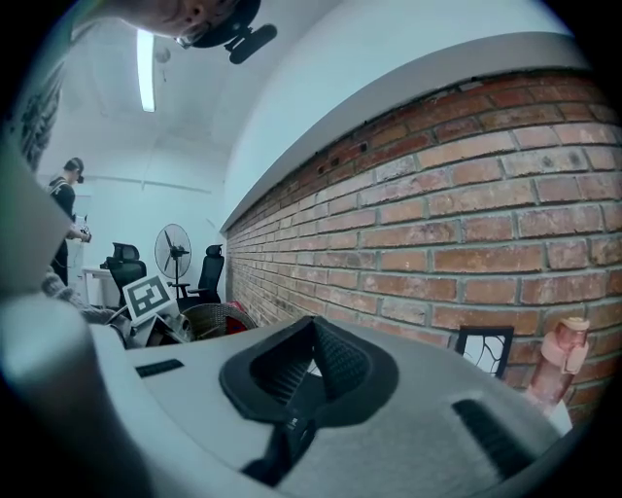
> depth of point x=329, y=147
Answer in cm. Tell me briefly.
Seen from the camera, point x=329, y=147 lies at a depth of 51.0 cm.
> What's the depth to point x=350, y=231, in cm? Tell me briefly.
Measured from the camera, point x=350, y=231 is 42.6 cm away.
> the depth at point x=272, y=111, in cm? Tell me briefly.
From where the picture was taken, point x=272, y=111 is about 72.7 cm away.
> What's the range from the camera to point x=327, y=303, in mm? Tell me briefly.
The distance from the camera to point x=327, y=303 is 473 mm.
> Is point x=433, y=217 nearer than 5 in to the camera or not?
No.
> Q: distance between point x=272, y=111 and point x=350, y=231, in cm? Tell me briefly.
The straight-line distance between point x=272, y=111 and point x=350, y=231 is 95.1 cm.
